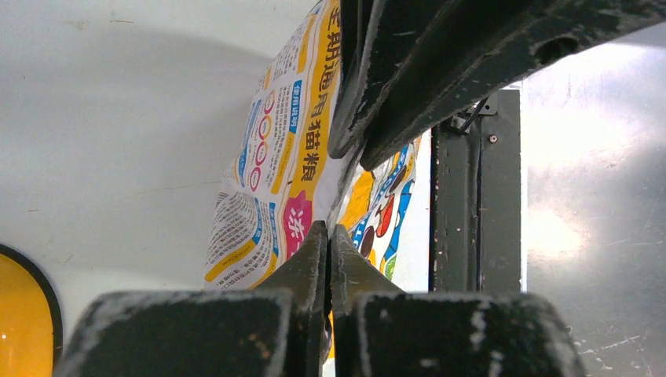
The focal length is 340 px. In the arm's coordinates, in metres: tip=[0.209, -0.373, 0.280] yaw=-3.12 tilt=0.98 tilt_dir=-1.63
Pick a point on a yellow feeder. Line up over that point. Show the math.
Yellow feeder: at (31, 321)
Going straight down, the gripper lands at: (307, 222)
Offset right in the picture ~ -0.289 m
Offset up in the picture ~ -0.101 m
Picture right, in the arm's axes = (cos(yaw), sin(yaw)) = (cos(-3.12), sin(-3.12)) = (-1.000, -0.022)
Picture up, in the arm's axes = (-sin(yaw), cos(yaw)) = (0.022, -1.000)
Move = offset right * picture right + offset up * picture up = -0.289 * (-1.000, -0.022) + (-0.101) * (0.022, -1.000) = (0.287, 0.107) m
New position = tip + move = (0.209, -0.373) + (0.287, 0.107) = (0.496, -0.266) m
Distance to move = sqrt(0.287**2 + 0.107**2) = 0.306 m
Lined up to begin with (within 0.02 m)? 0.306 >= 0.02, so no
